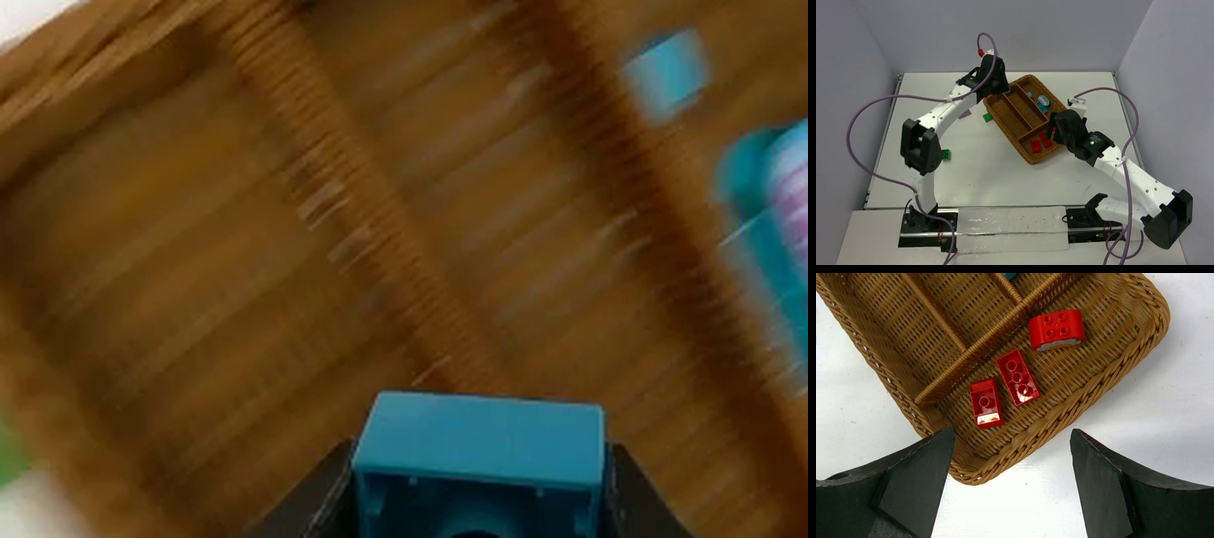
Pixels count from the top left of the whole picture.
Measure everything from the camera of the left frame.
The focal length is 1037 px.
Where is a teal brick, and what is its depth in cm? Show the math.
Pixel: (669, 75)
Endpoints: (652, 41), (685, 107)
Size in pixels = √((685 − 652)² + (107 − 41)²) = 74 px
Actual size ≈ 2.4 cm
Depth = focal length × actual size ÷ size in pixels = 1037 × 2.4 ÷ 74 = 33.6 cm
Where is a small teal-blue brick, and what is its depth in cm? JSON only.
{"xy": [481, 528], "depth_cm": 12.7}
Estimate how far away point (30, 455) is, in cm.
24.1
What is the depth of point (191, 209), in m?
0.30
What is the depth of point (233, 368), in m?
0.30
